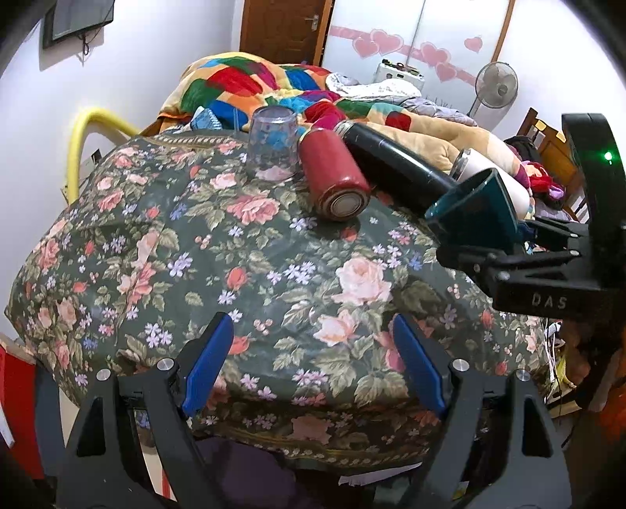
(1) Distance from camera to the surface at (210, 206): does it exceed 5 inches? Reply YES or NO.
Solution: YES
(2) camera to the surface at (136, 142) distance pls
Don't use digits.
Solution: eighteen inches
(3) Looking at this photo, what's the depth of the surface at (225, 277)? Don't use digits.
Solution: eight inches
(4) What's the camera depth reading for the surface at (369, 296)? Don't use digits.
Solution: nine inches
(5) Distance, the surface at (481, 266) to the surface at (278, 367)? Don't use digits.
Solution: six inches
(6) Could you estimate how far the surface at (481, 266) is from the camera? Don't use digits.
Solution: five inches
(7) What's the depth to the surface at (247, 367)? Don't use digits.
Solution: seven inches
